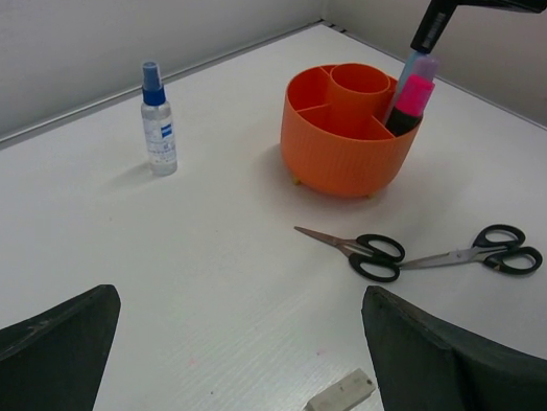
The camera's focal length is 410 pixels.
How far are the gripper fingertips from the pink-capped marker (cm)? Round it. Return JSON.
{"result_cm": 33}
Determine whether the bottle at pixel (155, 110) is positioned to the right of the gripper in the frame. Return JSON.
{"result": false}
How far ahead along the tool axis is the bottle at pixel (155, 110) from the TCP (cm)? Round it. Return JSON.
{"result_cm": 29}
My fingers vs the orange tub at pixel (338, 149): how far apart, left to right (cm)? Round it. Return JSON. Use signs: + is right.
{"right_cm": 9}
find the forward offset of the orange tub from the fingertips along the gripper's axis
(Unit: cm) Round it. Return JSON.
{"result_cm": 25}
